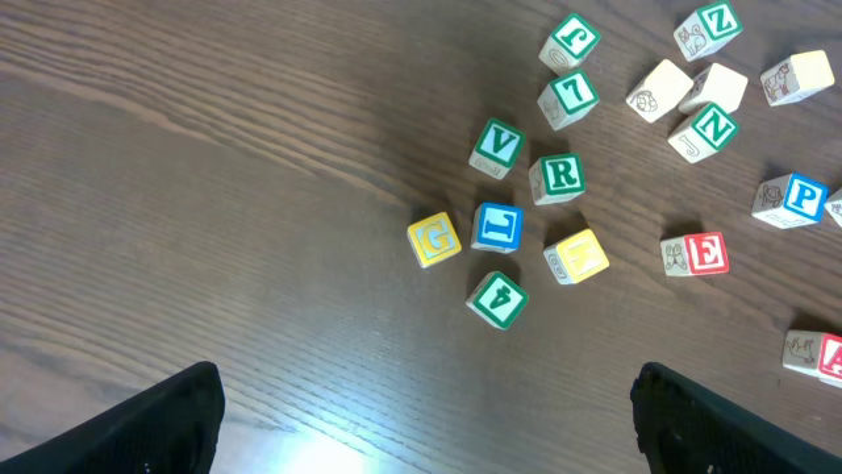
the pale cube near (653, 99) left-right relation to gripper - Right
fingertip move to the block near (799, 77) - Right by 29.6 centimeters / up by 3.9 centimeters / forward by 28.5 centimeters
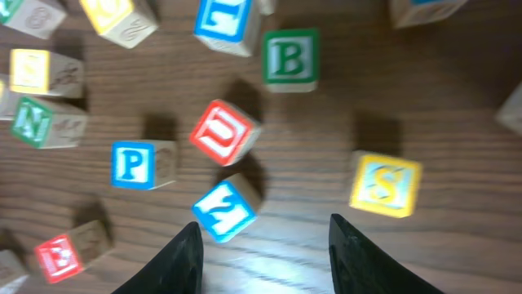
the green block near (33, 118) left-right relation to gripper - Left
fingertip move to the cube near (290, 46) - Right by 1.7 centimeters / up by 6.1 centimeters / forward by 8.4 centimeters
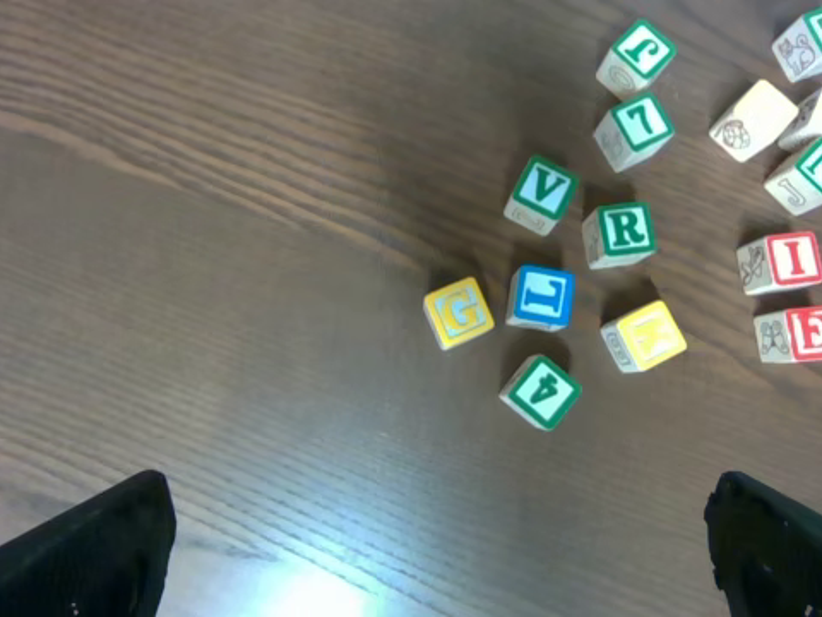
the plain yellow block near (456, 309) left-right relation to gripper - Right
